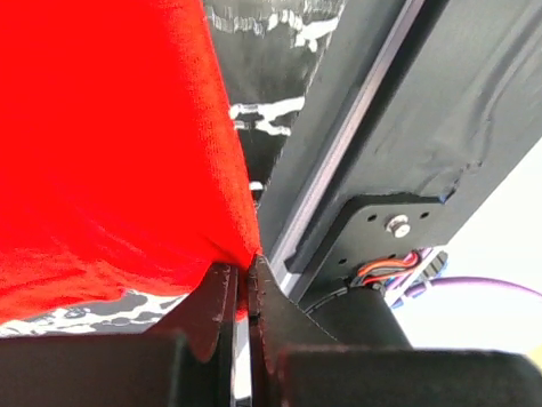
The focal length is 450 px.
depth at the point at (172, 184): 0.162 metres
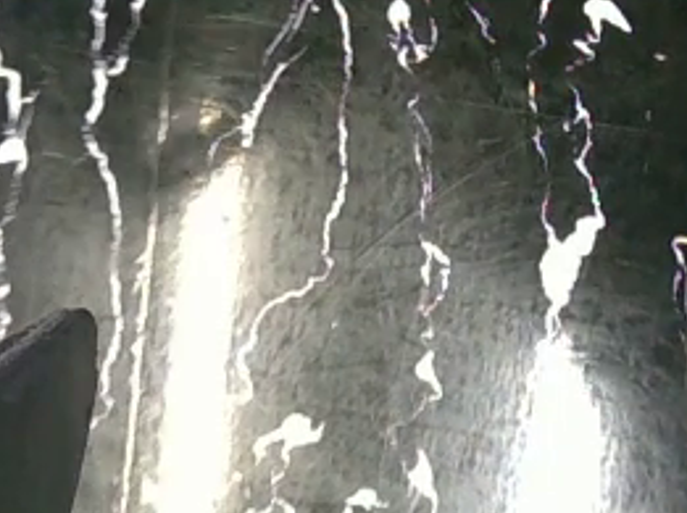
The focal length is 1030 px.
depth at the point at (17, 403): 0.123 metres
